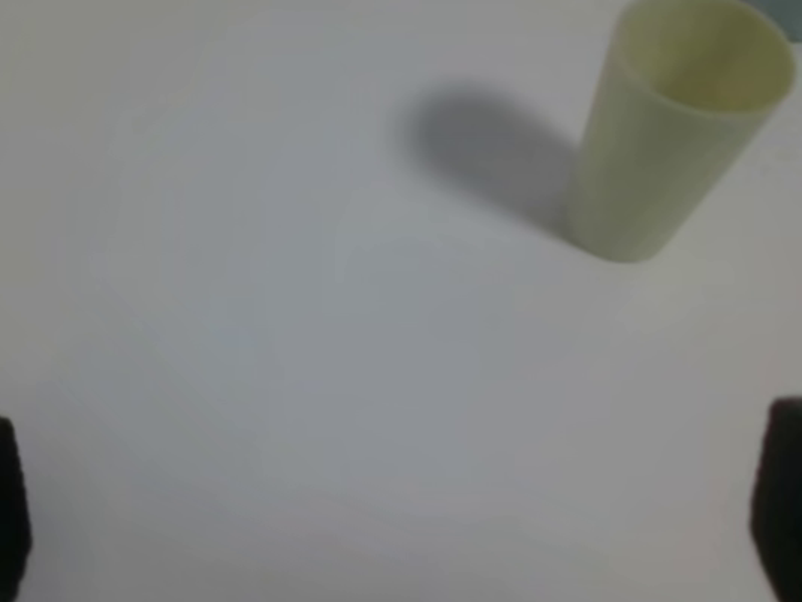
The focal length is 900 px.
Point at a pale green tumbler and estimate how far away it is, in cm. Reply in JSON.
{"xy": [674, 126], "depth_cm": 30.8}
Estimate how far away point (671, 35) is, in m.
0.338
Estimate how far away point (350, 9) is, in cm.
48.8
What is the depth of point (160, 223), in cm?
38.6
